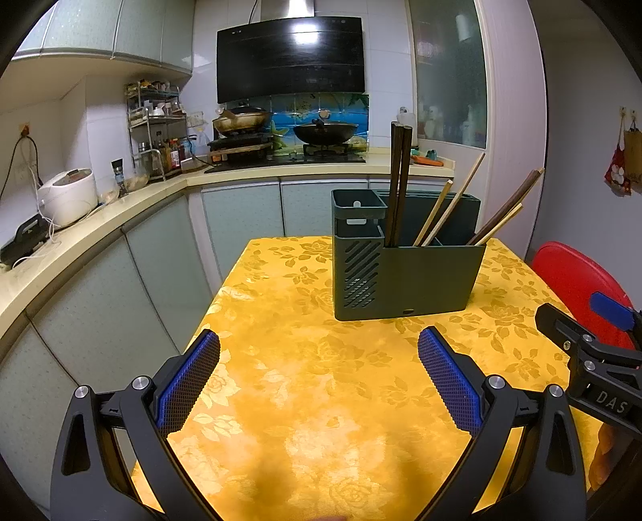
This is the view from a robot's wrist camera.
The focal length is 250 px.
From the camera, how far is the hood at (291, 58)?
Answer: 40 in.
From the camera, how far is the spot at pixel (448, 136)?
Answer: 37 in.
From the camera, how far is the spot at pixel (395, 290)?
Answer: 12 in.
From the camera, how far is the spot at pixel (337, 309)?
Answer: 13 in.
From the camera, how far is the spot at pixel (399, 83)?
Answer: 46 in.
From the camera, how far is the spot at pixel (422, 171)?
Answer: 37 in.
